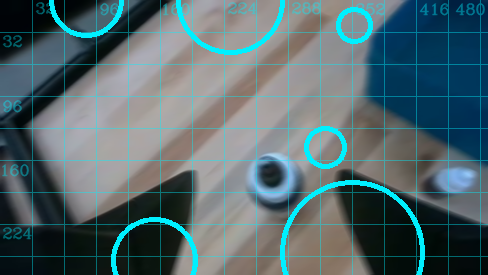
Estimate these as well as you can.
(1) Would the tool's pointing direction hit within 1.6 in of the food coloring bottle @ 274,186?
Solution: Yes
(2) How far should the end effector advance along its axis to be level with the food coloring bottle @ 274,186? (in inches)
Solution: Something like 1.0 in.
